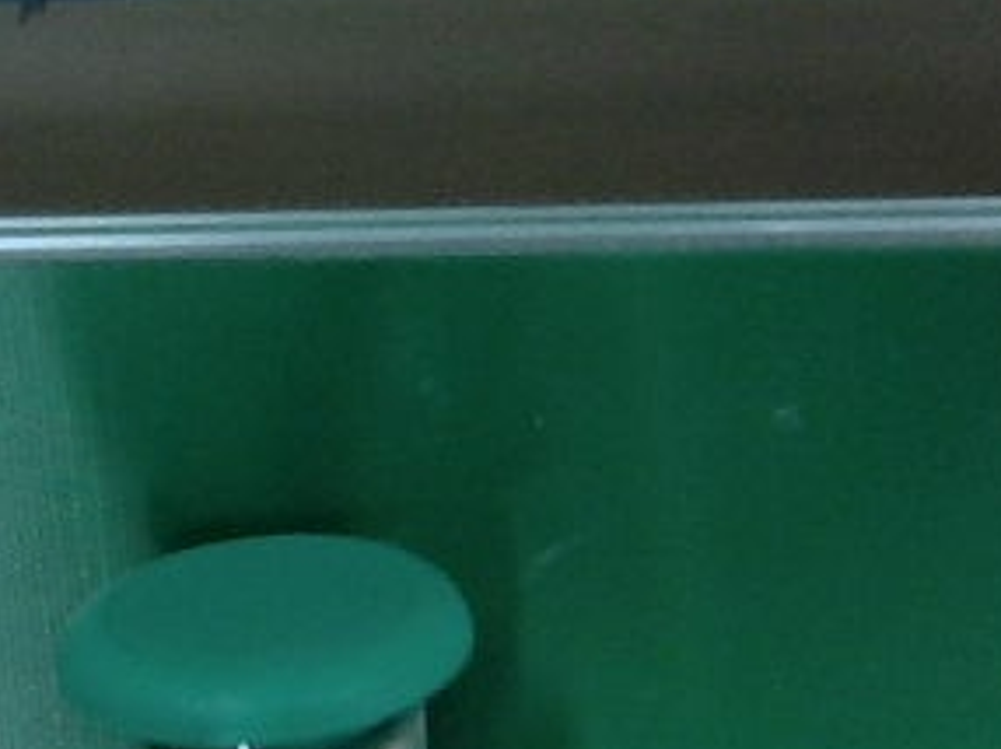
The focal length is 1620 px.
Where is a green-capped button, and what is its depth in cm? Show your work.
Position in the image: (271, 642)
Edge pixels: (64, 645), (470, 645)
Size in the image = 470 − 64 = 406 px
Actual size ≈ 3.9 cm
Distance = focal length × actual size ÷ size in the image = 1620 × 3.9 ÷ 406 = 15.6 cm
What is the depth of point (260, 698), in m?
0.147
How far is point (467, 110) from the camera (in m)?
0.222
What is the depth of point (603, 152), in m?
0.224
